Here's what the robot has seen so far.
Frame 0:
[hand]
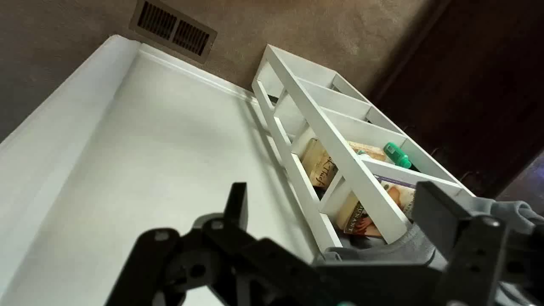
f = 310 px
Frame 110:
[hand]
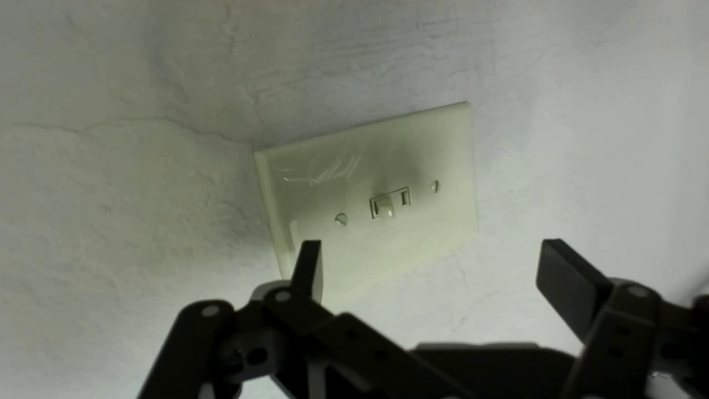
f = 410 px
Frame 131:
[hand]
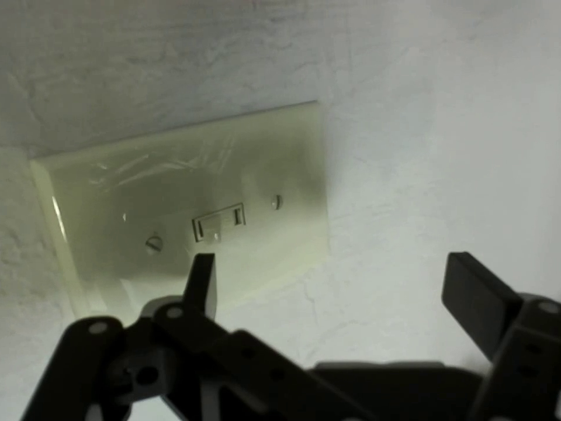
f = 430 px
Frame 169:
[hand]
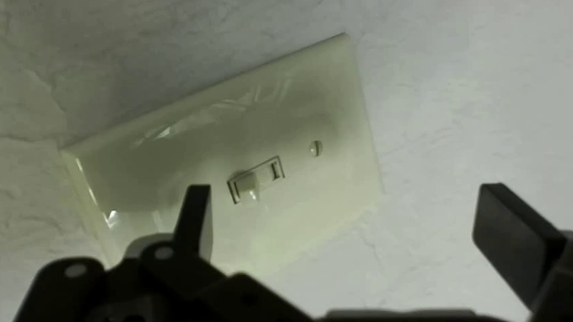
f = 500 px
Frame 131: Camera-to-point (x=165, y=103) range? 156 millimeters.
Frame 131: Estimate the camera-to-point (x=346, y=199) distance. 229 millimeters.
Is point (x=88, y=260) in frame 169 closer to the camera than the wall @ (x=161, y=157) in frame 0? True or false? True.
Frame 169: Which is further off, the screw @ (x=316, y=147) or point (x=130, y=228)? The screw @ (x=316, y=147).
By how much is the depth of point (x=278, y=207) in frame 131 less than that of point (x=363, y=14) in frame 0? 1070 millimeters.
